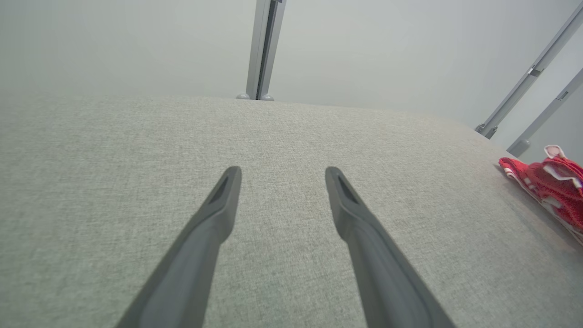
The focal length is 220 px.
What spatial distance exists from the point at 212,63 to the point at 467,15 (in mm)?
745

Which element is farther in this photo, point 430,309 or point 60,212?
point 60,212

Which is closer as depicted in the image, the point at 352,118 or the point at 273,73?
the point at 352,118

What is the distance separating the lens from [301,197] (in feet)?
0.602

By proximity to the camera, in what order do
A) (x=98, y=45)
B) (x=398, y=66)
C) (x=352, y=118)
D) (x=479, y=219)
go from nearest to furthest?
(x=479, y=219), (x=352, y=118), (x=98, y=45), (x=398, y=66)

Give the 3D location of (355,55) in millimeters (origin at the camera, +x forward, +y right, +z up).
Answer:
(637, 177, 282)

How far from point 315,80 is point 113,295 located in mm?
639

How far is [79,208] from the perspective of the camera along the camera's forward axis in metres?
0.136

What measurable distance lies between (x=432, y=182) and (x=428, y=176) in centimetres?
1.1

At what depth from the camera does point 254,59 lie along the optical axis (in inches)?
22.38

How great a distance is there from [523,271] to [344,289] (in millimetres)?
170

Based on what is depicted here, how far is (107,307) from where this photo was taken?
0.333 ft

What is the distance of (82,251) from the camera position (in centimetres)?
11.7

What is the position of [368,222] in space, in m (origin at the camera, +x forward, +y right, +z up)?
(0.075, 0.025, -0.023)

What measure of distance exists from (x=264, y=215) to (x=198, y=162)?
0.251ft

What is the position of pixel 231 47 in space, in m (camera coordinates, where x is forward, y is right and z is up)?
(0.530, -0.148, 0.257)

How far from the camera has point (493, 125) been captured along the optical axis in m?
0.957

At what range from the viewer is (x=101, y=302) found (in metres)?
0.102

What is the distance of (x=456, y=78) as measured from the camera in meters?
0.778

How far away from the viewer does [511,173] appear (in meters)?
0.293

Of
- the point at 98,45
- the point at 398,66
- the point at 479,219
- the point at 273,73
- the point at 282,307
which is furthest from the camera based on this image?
the point at 398,66

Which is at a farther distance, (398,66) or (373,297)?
(398,66)

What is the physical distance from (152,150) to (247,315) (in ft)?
0.506
